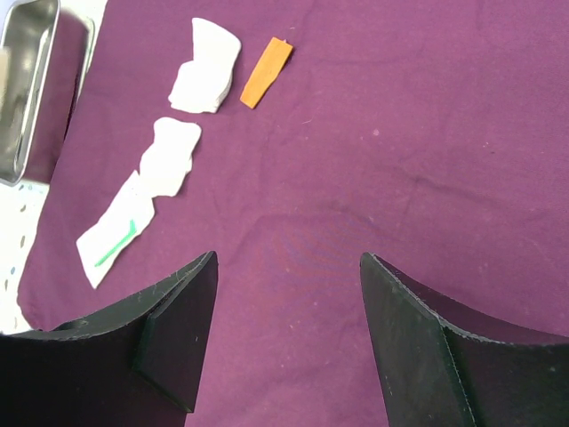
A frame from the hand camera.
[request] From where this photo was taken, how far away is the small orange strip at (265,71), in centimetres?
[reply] 28.0
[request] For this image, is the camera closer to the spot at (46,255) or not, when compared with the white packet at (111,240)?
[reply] No.
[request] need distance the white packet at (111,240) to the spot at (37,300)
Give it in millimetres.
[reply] 161
